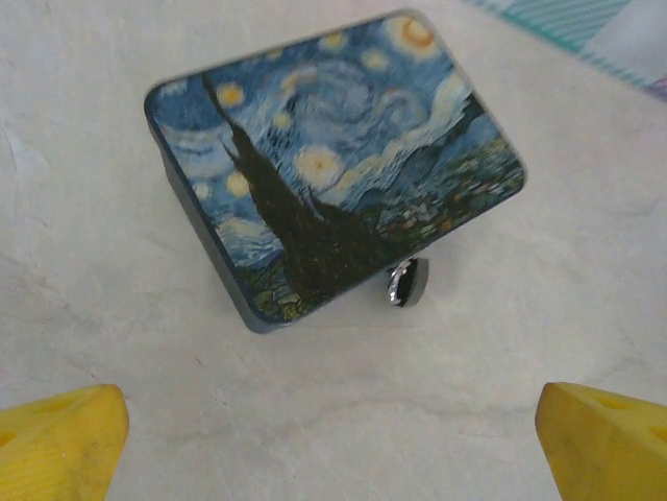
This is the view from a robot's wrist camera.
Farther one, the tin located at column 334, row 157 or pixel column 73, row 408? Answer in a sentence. Of the tin located at column 334, row 157 and pixel column 73, row 408, the more distant from the viewpoint is the tin located at column 334, row 157.
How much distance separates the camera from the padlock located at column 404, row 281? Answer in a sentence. The depth of the padlock located at column 404, row 281 is 24.0 cm.
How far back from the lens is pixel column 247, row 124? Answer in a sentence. The distance between the lens and pixel column 247, row 124 is 19.7 cm.
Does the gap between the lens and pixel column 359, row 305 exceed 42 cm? no
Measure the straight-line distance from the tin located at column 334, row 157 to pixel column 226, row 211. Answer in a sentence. The tin located at column 334, row 157 and pixel column 226, row 211 are 6.0 cm apart.
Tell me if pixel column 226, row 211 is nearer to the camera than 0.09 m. no
